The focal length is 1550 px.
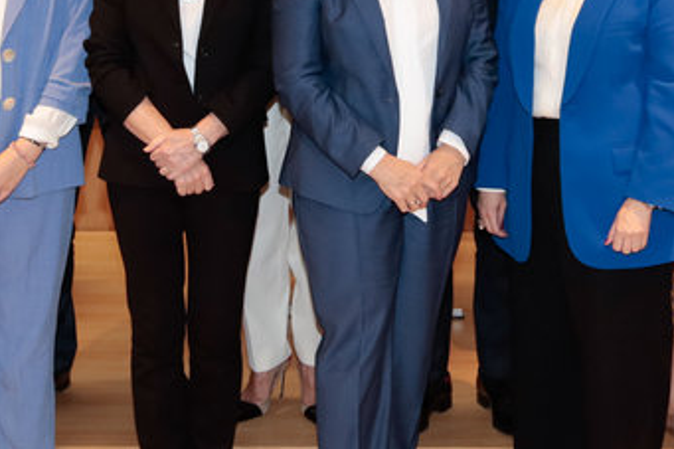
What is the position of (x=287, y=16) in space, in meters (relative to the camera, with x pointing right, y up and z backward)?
(-0.10, 0.44, -3.27)

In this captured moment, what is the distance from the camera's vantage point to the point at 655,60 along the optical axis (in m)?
3.21

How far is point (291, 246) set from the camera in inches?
160

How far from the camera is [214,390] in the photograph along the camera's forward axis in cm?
342

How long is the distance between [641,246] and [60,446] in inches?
60.4

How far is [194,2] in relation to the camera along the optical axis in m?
3.31

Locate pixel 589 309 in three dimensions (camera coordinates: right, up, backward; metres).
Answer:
(0.54, -0.18, -3.32)

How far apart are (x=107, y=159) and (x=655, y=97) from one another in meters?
1.17

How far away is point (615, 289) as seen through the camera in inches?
130

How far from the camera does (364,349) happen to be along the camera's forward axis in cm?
332

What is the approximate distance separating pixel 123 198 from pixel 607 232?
3.39ft

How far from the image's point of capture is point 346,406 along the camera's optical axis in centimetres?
335

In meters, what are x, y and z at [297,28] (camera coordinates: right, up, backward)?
(-0.08, 0.41, -3.25)

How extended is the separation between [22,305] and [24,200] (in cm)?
23

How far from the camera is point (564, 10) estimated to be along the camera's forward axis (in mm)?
3279

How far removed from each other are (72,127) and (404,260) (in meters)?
0.78

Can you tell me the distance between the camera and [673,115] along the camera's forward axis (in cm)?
320

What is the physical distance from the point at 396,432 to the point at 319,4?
3.15 ft
